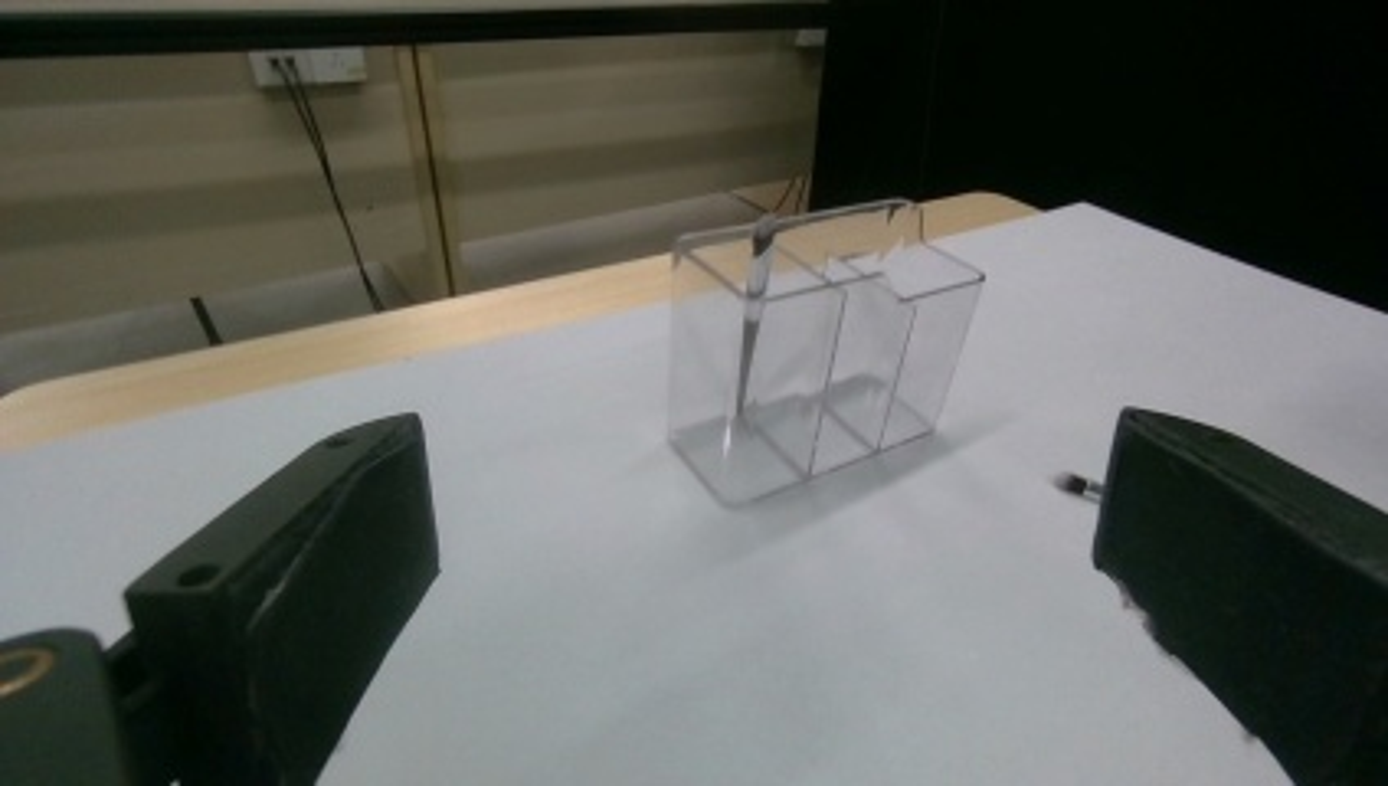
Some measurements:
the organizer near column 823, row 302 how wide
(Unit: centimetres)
Around 13.2 centimetres
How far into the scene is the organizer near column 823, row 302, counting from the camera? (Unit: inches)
Around 10.3 inches
